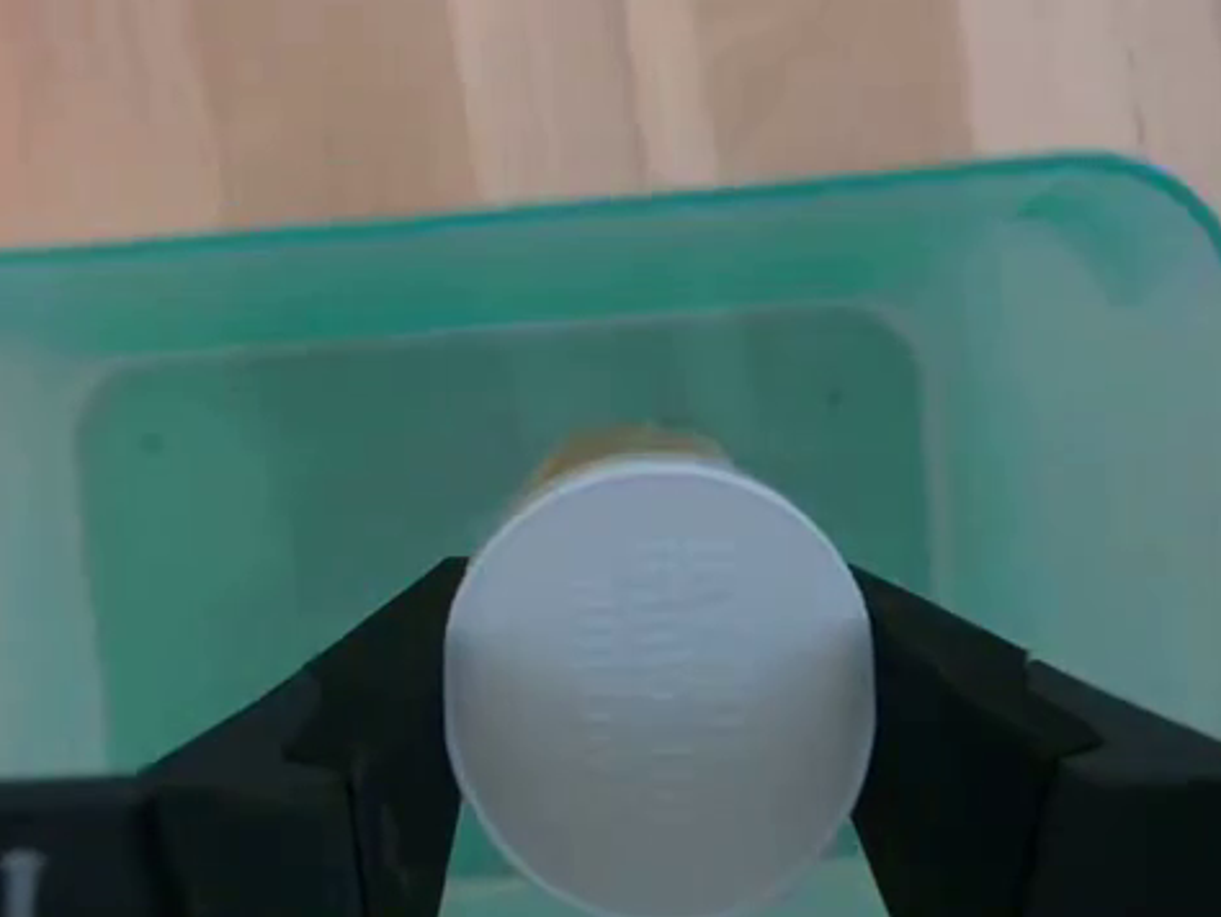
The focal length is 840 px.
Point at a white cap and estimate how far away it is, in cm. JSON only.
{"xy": [658, 652], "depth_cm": 8.2}
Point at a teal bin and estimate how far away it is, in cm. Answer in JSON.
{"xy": [119, 454], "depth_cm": 16.1}
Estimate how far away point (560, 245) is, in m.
0.16
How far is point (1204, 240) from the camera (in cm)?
15.5
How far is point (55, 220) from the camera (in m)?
0.16
